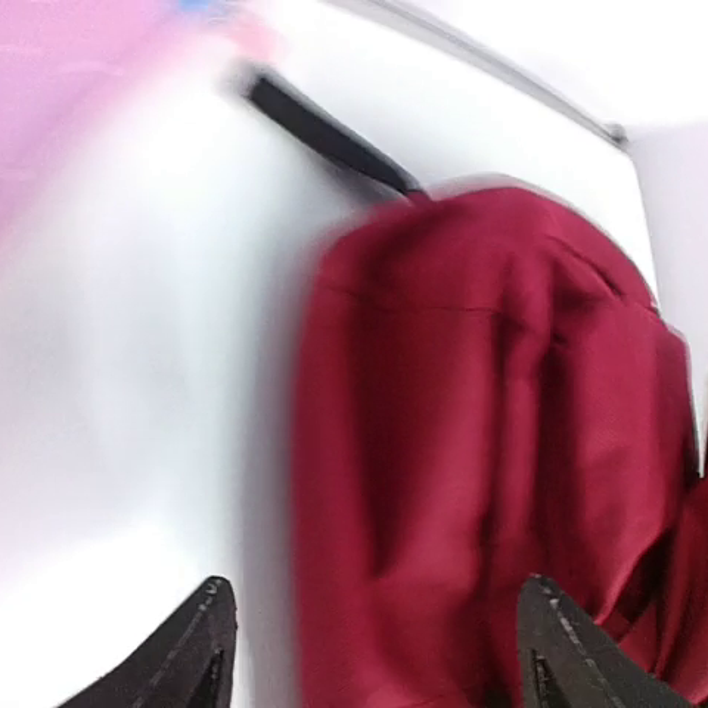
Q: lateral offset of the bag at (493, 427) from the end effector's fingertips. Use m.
Something like 0.037m to the right.
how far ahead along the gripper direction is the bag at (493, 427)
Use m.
Estimated 0.080m.
